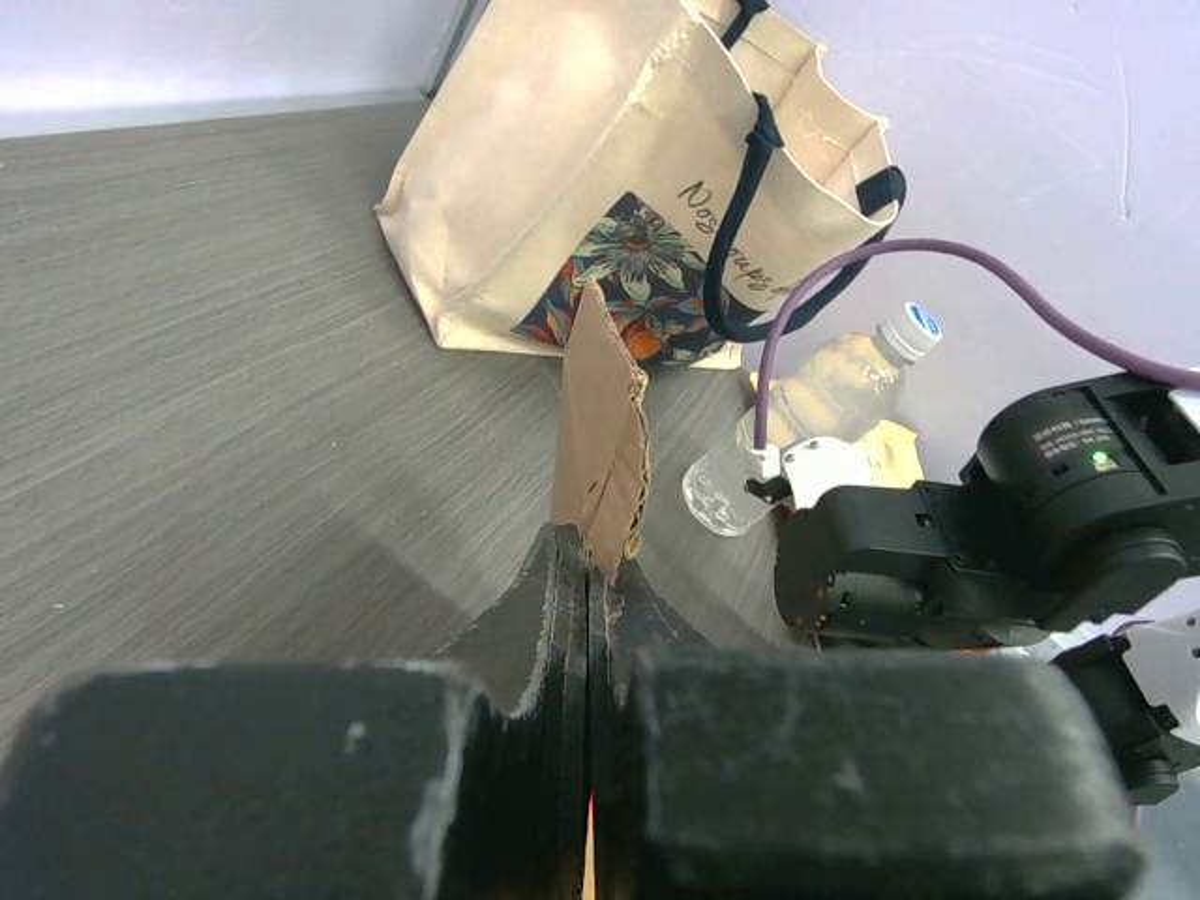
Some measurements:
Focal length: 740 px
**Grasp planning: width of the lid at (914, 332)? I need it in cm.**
around 2.8 cm

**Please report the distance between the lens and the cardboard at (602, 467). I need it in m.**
around 0.129 m

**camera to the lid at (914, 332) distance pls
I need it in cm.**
around 43.2 cm

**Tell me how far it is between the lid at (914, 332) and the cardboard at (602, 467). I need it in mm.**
around 362 mm

